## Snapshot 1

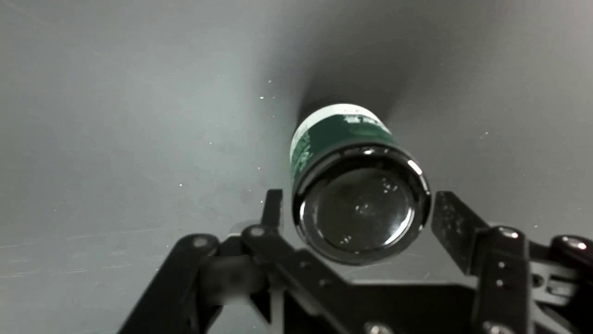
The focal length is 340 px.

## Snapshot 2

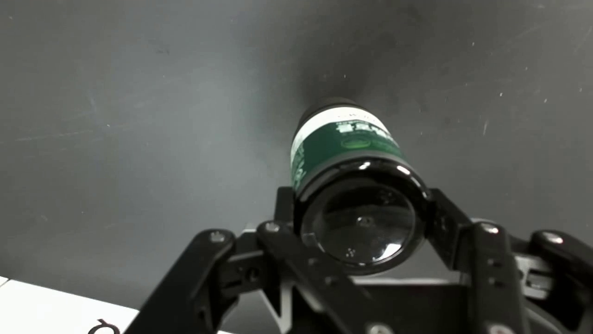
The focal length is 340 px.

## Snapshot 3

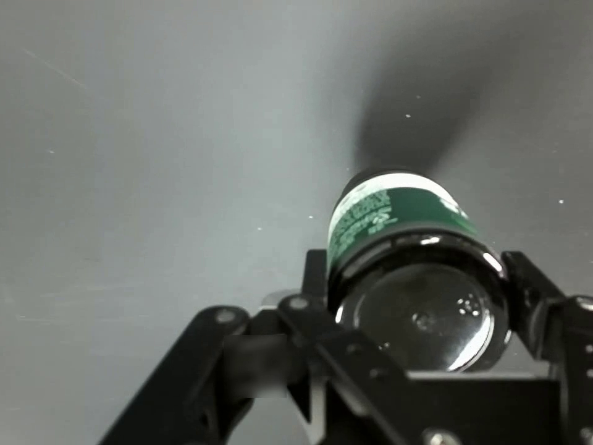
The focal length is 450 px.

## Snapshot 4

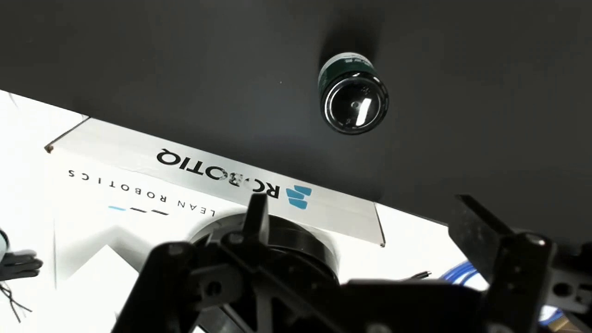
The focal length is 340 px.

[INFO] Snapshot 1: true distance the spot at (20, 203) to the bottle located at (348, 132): 27.1 cm
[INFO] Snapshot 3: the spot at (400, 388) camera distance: 8.1 cm
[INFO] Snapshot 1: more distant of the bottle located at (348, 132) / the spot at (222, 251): The bottle located at (348, 132)
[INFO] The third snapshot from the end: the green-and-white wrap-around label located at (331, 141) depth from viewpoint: 16.3 cm
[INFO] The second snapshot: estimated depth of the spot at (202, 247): 10.8 cm
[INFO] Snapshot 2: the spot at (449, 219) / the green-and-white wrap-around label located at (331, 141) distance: 6.2 cm
